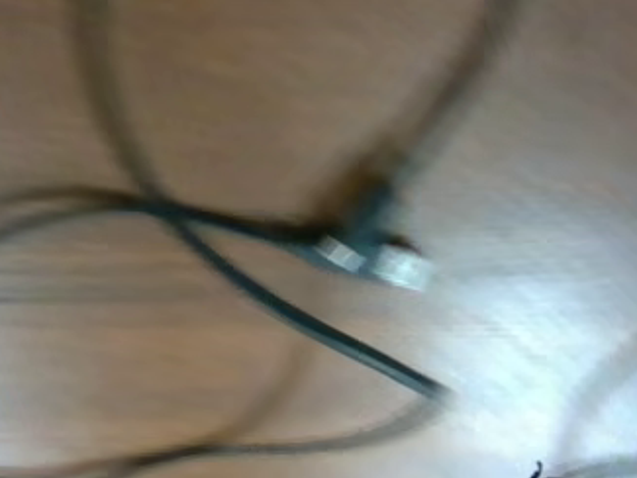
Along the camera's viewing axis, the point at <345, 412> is 262 mm out.
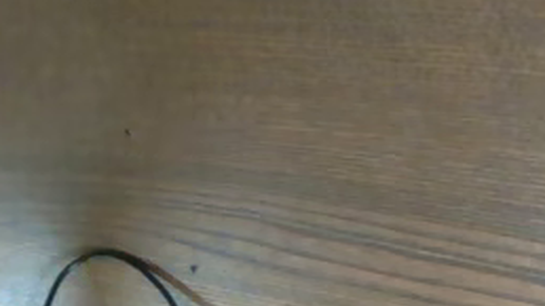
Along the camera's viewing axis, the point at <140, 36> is 337 mm out.
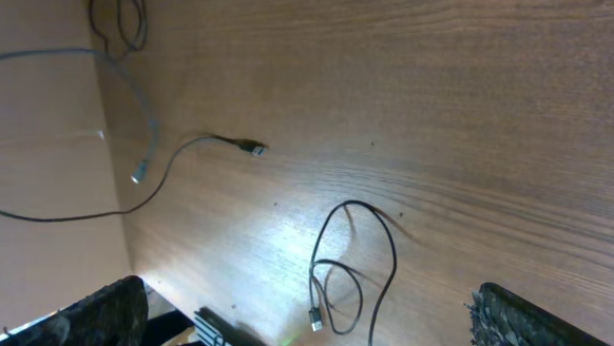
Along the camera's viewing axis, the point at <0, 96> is 681 mm out.
